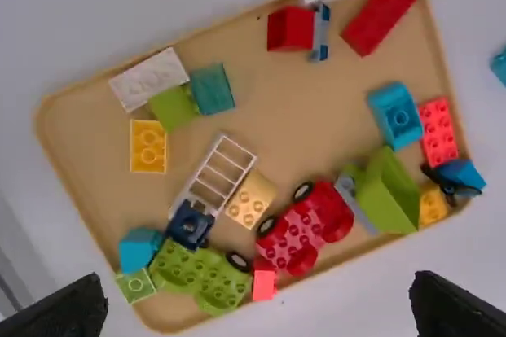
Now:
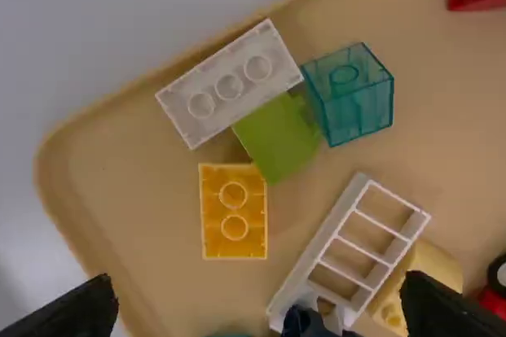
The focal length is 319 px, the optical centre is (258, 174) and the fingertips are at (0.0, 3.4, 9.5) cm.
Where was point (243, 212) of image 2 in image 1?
[153, 148]
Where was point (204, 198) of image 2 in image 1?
[132, 139]
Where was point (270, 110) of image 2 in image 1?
[170, 94]
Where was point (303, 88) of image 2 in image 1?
[190, 84]
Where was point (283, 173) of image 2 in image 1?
[173, 126]
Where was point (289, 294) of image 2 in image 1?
[180, 198]
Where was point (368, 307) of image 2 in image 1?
[224, 208]
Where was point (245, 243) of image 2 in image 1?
[154, 165]
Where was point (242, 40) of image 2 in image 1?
[157, 56]
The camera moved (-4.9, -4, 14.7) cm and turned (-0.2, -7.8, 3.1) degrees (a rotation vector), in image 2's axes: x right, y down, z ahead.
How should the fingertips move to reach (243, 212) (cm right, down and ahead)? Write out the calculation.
In image 1: (153, 148)
Lens distortion: small
Corrected for the turn = (153, 148) rotated by (0.2, 7.8, -3.1) degrees = (198, 152)
Disparity in y = 152 - 212 = -60 px
Pixels from centre = 152 - 174 = -22 px
Depth = (focal length * move down - pixels from centre * move ahead) / disparity = (319 * (-4) - (-22) * 14.7) / (-60) = (-1276 - (-323.4)) / (-60) = -952.6 / (-60) = 15.9 cm
Right of the camera = (x - centre x) * depth / focal length = (243 - 258) * 15.9 / 319 = -0.7 cm
Down from the camera = (y - centre y) * depth / focal length = (212 - 174) * 15.9 / 319 = 1.9 cm
Offset = (right, down, depth) - fingertips = (-0.7, 1.9, 15.9) - (0.0, 3.4, 9.5) = (-0.7, -1.5, 6.4) cm
If I closed now, would that point be between the fingertips? no
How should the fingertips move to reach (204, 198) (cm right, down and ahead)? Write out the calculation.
In image 1: (132, 139)
Lens distortion: small
Corrected for the turn = (132, 139) rotated by (0.2, 7.8, -3.1) degrees = (178, 145)
Disparity in y = 145 - 198 = -53 px
Pixels from centre = 145 - 174 = -29 px
Depth = (focal length * move down - pixels from centre * move ahead) / disparity = (319 * (-4) - (-29) * 14.7) / (-53) = (-1276 - (-426.3)) / (-53) = -849.7 / (-53) = 16.0 cm
Right of the camera = (x - centre x) * depth / focal length = (204 - 258) * 16.0 / 319 = -2.7 cm
Down from the camera = (y - centre y) * depth / focal length = (198 - 174) * 16.0 / 319 = 1.2 cm
Offset = (right, down, depth) - fingertips = (-2.7, 1.2, 16.0) - (0.0, 3.4, 9.5) = (-2.7, -2.2, 6.5) cm
If I closed now, would that point be between the fingertips? no
